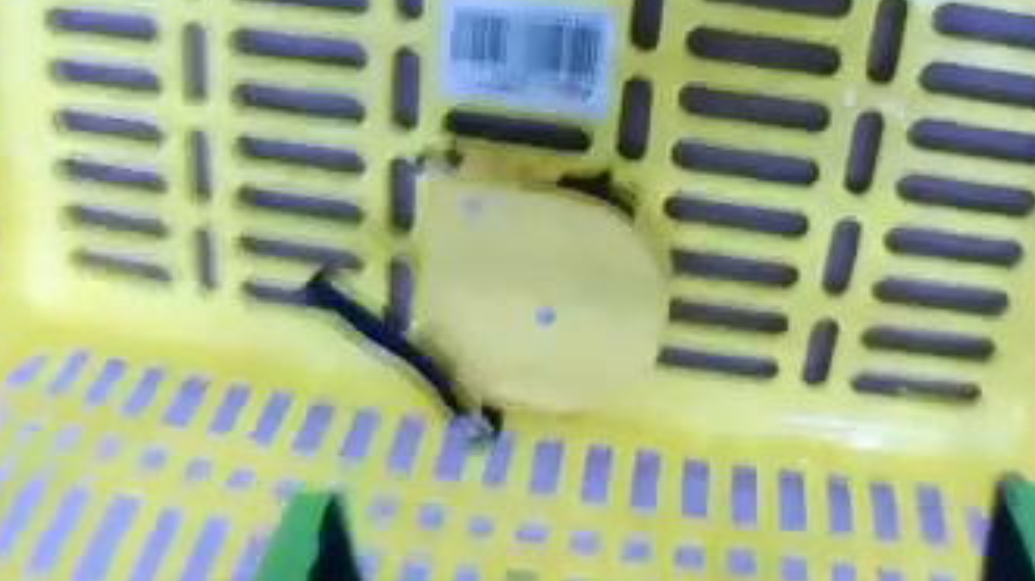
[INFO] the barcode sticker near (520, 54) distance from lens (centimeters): 25
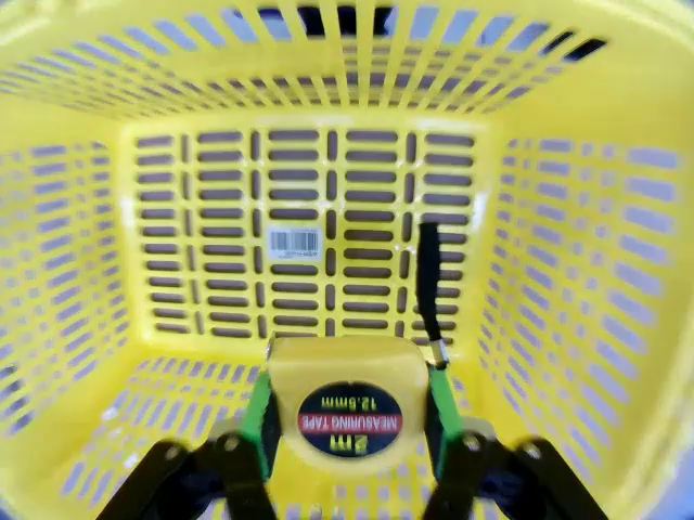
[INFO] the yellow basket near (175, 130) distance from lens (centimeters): 26
